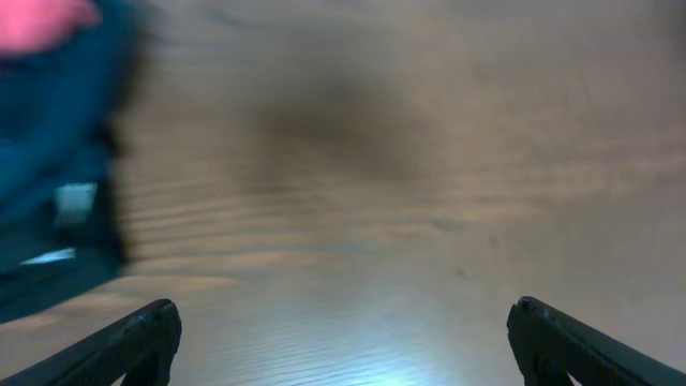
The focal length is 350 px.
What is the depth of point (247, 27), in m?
0.329
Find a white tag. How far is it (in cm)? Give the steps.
Location: (74, 204)
Endpoints: (75, 183), (75, 226)
Span in pixels = 226 - 183 = 43 px
Physical span ~ 3.2 cm
Depth = focal length * physical span / span in pixels = 350 * 3.2 / 43 = 26.0 cm
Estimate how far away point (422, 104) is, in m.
0.320
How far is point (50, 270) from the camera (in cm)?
25.8
